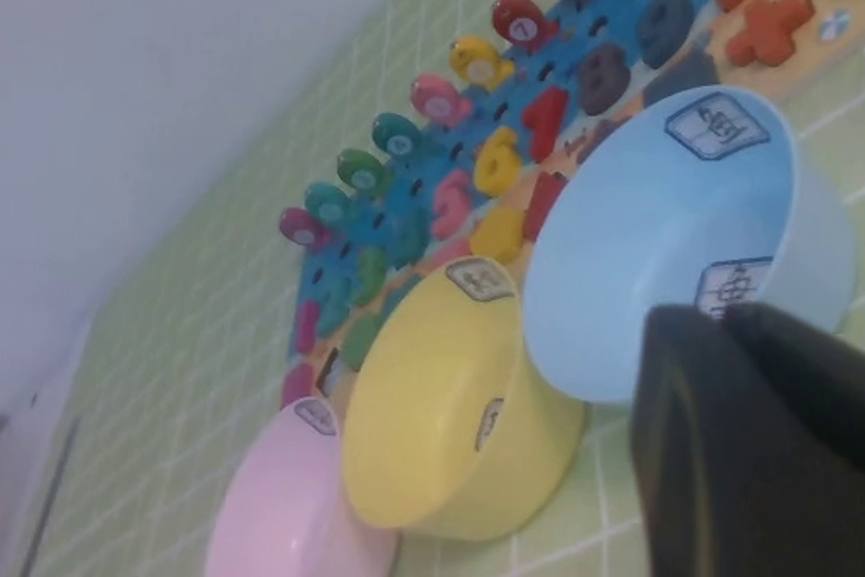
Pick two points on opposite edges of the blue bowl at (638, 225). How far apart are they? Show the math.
Physical size ≈ 11.6 cm
Edge pixels: (522, 294), (831, 184)
Size in pixels = sqrt((831 - 522)^2 + (294 - 184)^2) = 328 px
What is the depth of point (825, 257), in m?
0.309
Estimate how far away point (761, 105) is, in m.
0.341
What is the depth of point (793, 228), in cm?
29.5
